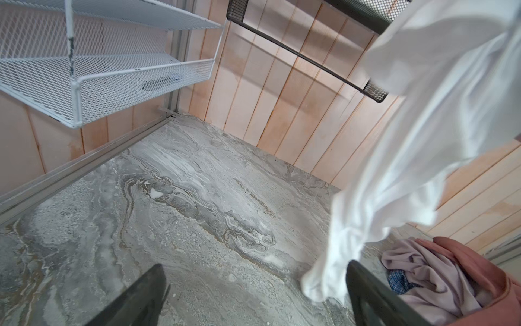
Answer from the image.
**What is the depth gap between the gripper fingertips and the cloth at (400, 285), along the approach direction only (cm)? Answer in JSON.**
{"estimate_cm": 16}

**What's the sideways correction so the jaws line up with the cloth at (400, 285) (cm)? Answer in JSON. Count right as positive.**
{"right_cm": 29}

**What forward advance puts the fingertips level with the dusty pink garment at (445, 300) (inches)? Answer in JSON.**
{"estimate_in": 4}

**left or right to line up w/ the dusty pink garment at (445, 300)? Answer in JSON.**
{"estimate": "right"}

